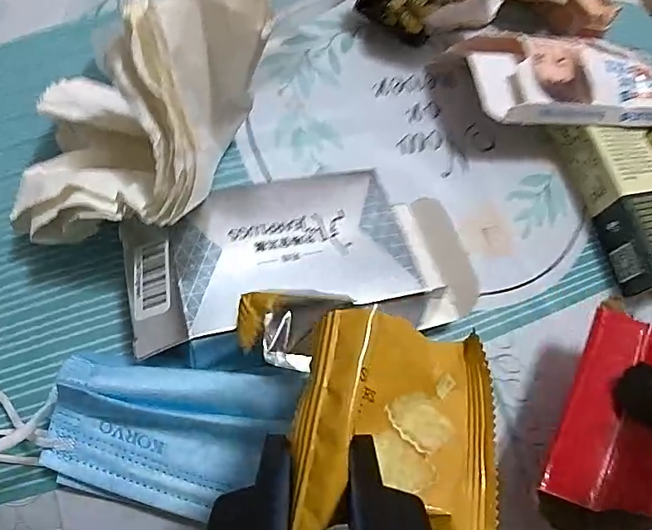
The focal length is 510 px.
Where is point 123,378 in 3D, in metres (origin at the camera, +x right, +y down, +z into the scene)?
(-0.063, 0.034, 0.147)

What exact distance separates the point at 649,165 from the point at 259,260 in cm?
21.3

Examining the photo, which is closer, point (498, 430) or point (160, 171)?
point (160, 171)

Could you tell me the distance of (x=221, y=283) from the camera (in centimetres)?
16.5

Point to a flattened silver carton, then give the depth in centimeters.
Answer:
(284, 255), 17.5 centimeters

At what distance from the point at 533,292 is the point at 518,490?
0.09 metres

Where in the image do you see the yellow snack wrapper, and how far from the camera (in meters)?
(401,430), 0.123 meters

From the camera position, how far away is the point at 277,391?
15.6 centimetres

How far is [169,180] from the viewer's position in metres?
0.15

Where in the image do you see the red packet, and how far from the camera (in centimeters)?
(610, 430), 14.3 centimeters

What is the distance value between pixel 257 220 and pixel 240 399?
6.3 centimetres

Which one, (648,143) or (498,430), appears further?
(648,143)

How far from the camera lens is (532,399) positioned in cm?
20.1

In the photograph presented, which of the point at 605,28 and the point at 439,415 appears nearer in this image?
the point at 439,415

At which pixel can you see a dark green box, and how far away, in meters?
[649, 205], 0.222 meters

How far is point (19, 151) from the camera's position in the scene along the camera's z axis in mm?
193

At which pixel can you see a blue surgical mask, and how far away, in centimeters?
(158,437), 15.3 centimeters

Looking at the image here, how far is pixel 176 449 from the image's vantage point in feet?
0.50

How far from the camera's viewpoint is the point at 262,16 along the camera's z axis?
0.551 feet

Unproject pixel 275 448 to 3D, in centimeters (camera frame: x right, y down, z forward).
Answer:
(-1.1, 4.0, 10.6)

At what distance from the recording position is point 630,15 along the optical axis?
0.36 m

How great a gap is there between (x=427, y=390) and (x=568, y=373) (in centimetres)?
11.4

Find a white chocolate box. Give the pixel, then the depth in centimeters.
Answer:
[573, 83], 22.3 centimeters
